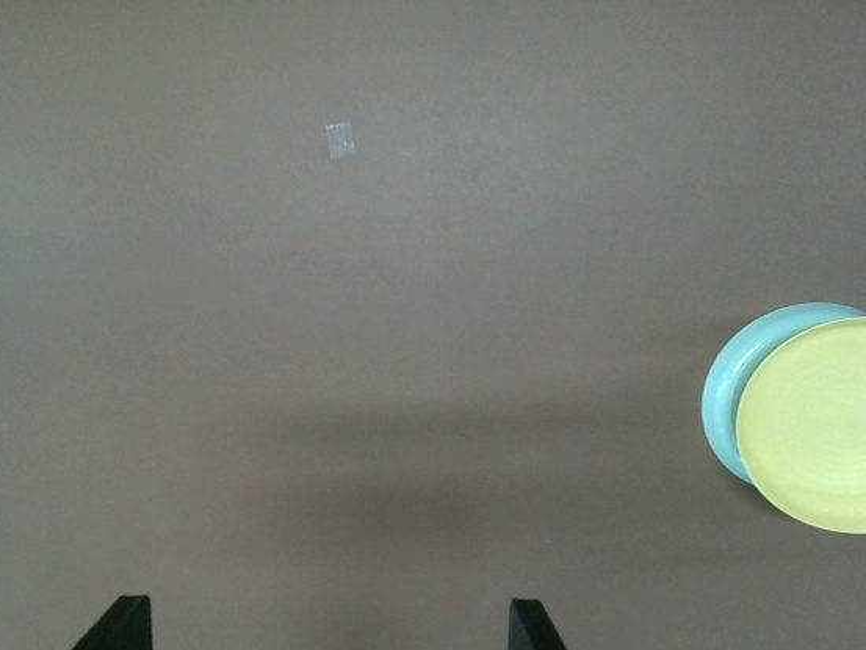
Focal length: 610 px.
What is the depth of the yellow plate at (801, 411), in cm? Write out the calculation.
Actual size ≈ 16.9 cm
Edge pixels: (801, 334), (801, 520)
Apparent size = 520 - 334 = 186 px
Depth = focal length · actual size / apparent size = 610 · 16.9 / 186 = 55.4 cm
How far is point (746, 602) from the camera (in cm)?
59.6
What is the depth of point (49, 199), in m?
0.609
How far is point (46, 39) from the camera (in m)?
0.580
